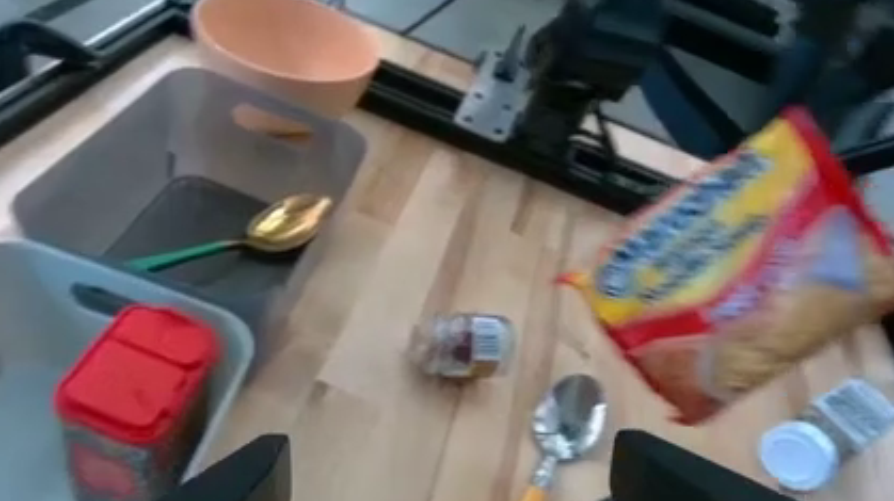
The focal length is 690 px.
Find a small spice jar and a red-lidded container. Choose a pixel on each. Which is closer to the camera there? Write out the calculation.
Small spice jar: pixel (464, 342), depth ≈ 43.0 cm
Red-lidded container: pixel (133, 389), depth ≈ 28.1 cm
Comparison: 28.1 < 43.0
Closer to the camera: red-lidded container
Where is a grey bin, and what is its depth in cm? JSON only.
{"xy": [161, 186], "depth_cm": 49.1}
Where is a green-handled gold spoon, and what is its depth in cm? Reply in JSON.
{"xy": [284, 227], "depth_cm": 47.3}
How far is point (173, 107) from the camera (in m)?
0.472
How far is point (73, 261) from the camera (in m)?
0.328
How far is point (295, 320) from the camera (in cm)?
44.9
